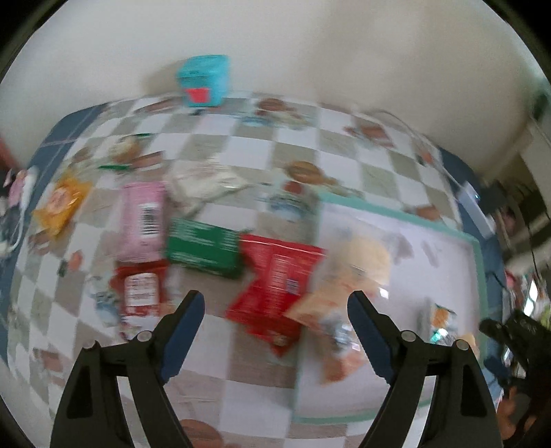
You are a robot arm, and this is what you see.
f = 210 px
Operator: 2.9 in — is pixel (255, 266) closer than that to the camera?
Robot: No
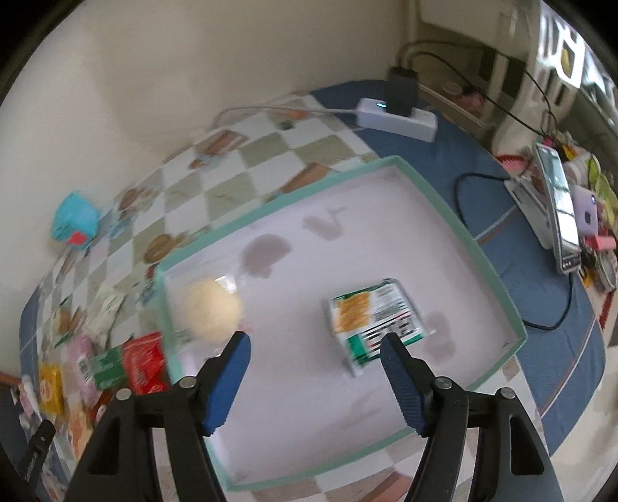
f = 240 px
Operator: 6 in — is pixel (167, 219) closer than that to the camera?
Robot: No
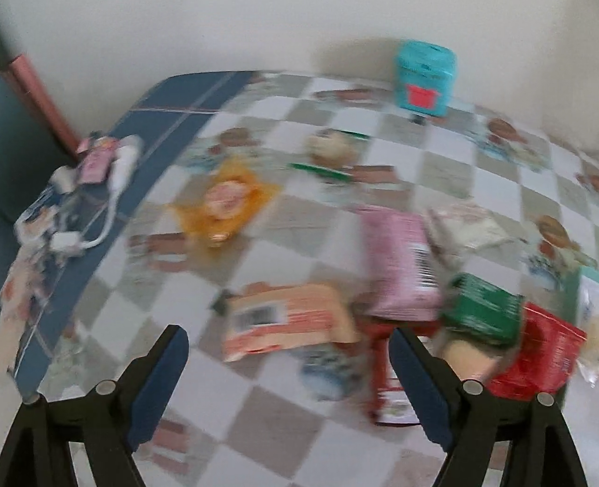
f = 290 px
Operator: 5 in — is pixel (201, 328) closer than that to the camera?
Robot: No
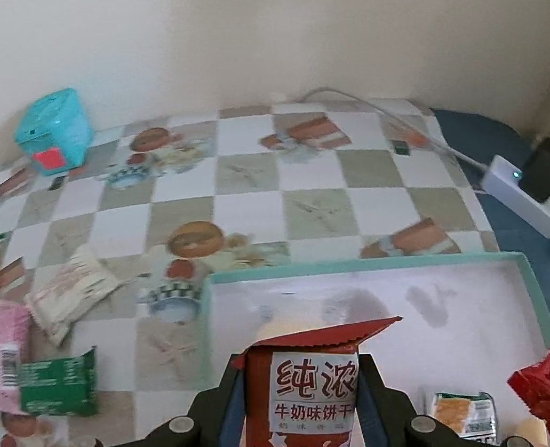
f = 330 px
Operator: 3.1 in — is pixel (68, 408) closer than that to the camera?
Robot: No
